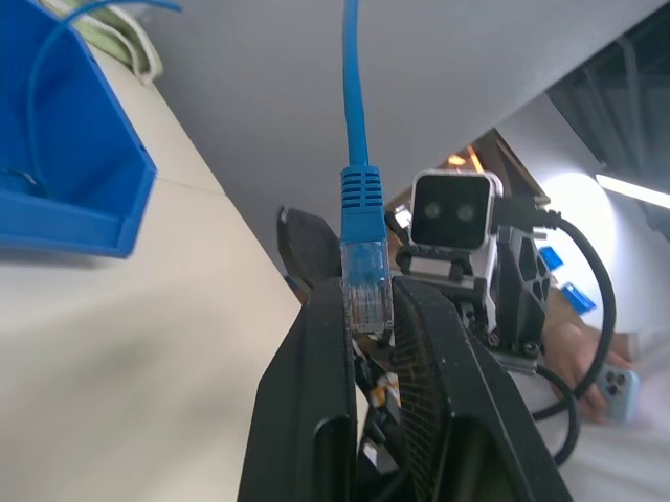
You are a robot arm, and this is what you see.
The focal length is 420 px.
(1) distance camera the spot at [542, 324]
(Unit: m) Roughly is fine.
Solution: ~0.22 m
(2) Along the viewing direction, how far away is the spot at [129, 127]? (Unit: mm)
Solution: ~299 mm
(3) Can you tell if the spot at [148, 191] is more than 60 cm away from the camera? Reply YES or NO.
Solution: NO
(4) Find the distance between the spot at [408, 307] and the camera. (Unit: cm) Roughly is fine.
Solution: ~8 cm
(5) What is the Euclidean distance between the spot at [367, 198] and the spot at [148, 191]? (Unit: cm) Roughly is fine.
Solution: ~24 cm
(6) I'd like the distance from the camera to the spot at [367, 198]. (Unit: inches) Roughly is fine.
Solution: ~4 in
